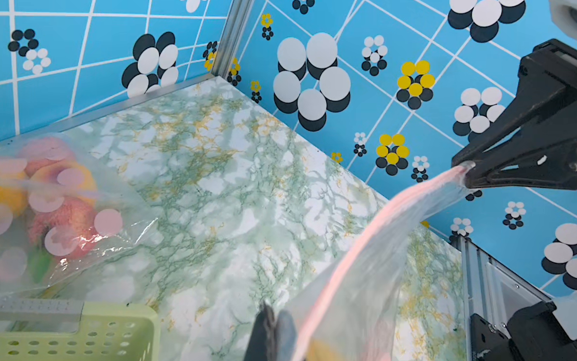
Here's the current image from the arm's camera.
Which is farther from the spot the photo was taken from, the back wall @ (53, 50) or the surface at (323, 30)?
the surface at (323, 30)

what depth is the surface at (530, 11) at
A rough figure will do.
59 cm

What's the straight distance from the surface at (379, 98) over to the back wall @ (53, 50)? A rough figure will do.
64 cm

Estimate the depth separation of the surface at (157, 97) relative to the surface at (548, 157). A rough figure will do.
46 cm

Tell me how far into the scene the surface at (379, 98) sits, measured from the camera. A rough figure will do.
76 cm

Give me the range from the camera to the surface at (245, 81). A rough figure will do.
89 cm

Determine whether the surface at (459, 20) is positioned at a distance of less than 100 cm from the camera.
yes

